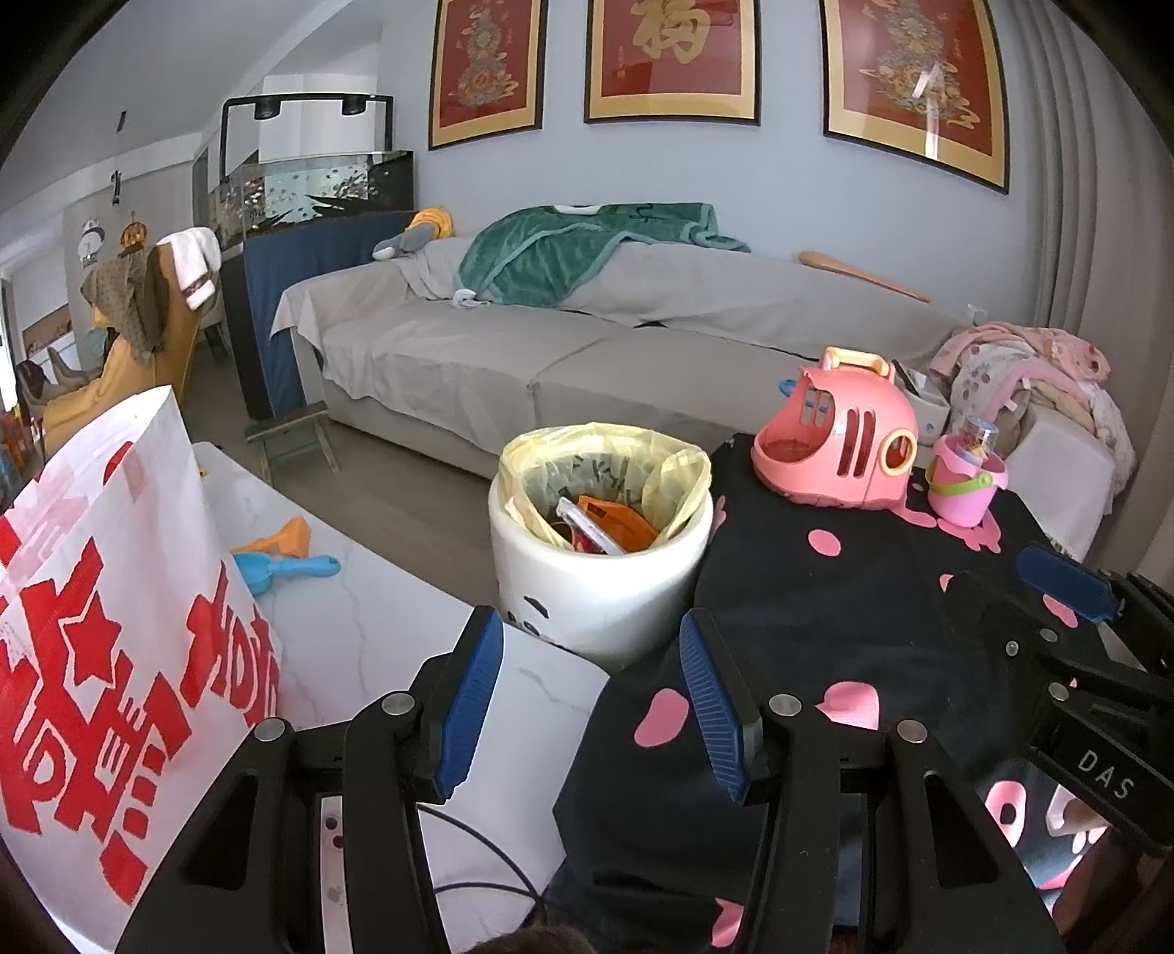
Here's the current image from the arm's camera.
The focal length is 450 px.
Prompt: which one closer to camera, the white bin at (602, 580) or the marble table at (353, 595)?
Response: the white bin

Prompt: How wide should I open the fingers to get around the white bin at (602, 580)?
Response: 20.9cm

